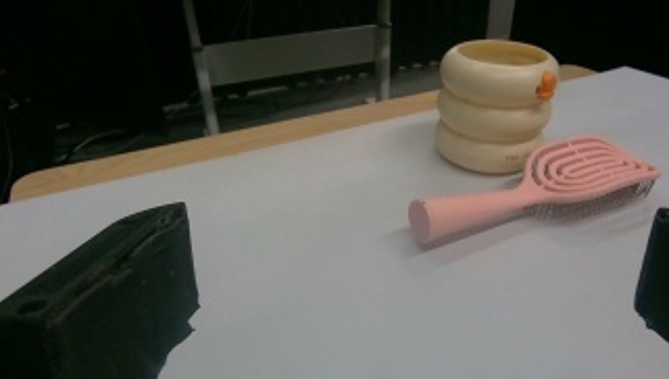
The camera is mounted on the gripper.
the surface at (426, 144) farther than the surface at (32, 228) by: 9.7 cm
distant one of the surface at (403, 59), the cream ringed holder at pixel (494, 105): The surface at (403, 59)
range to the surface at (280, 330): 26.5 cm
